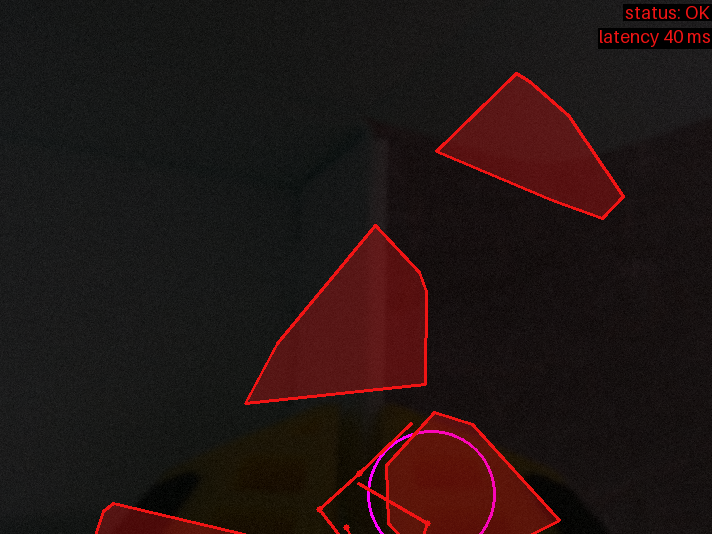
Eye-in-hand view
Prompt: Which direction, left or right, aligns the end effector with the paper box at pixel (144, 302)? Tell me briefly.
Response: Left for the paper box at pixel (144, 302).

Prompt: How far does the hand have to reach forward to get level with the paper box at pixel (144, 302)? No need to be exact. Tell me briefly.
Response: 0.02 m from the fingertips.

